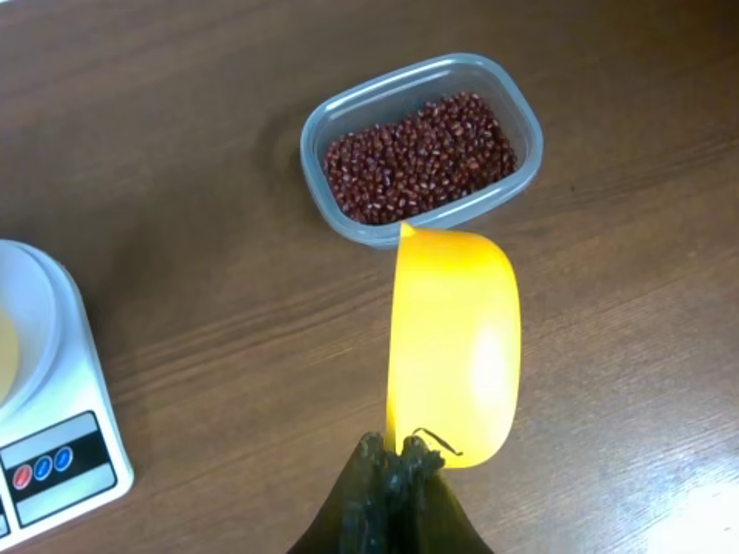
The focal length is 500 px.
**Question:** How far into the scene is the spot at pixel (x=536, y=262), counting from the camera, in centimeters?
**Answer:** 38.6 cm.

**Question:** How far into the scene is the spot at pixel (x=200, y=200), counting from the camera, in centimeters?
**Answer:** 42.3 cm.

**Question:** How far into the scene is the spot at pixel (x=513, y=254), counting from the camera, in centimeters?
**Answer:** 39.0 cm.

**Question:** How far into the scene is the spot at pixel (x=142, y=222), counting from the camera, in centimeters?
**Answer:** 42.0 cm.

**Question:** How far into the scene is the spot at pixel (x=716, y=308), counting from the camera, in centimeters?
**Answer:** 36.5 cm.

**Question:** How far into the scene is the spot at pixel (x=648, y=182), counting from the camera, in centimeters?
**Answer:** 40.0 cm.

